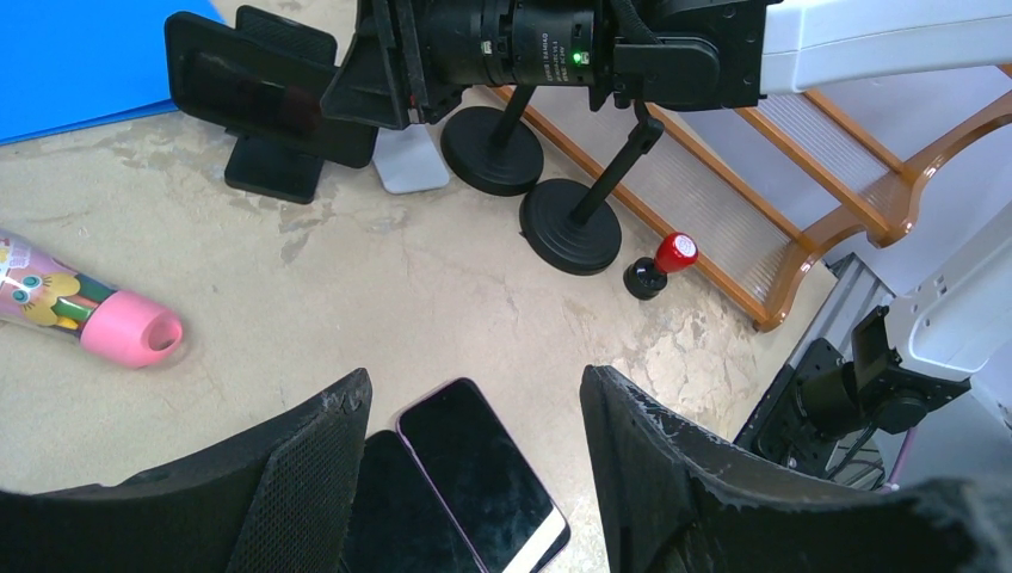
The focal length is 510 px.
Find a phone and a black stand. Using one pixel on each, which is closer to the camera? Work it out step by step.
Phone: at (507, 516), depth ≈ 36.7 cm
Black stand: at (493, 154), depth ≈ 52.3 cm
Comparison: 36.7 < 52.3
Closer: phone
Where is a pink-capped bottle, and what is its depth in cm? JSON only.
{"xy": [54, 299], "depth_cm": 29.3}
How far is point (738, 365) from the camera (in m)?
0.536
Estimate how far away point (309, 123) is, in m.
0.392
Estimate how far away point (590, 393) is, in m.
0.142
